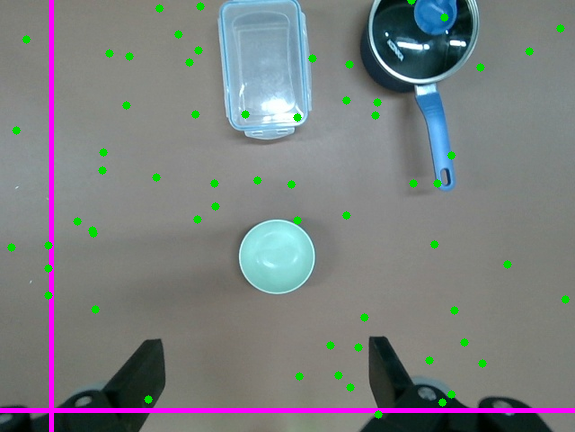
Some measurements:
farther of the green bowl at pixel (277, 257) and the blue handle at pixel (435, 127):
The green bowl.
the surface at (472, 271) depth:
67 cm.
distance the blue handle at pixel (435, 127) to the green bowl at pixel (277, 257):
35 cm.
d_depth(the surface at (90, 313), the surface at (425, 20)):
19 cm.
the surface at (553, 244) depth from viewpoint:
66 cm.
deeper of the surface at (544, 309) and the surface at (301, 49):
The surface at (544, 309).
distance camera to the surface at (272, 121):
57 cm.
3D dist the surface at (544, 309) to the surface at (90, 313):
89 cm.
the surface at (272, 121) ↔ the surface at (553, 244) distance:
58 cm.
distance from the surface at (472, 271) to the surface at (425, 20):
45 cm.
